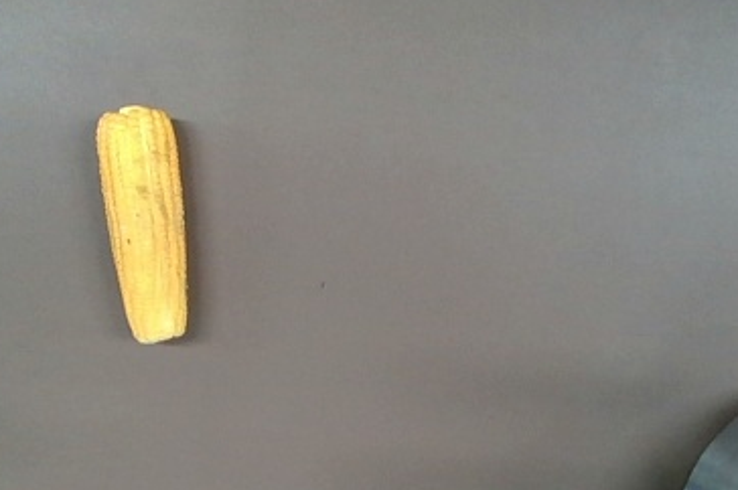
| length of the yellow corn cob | 0.155 meters |
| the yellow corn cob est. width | 0.049 meters |
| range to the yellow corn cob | 0.498 meters |
